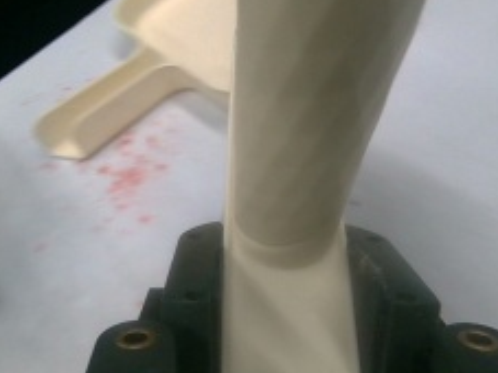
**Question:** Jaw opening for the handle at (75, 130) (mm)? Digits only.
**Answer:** 31

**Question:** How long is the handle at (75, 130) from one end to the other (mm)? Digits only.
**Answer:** 83

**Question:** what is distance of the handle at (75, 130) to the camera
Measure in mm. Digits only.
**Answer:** 252

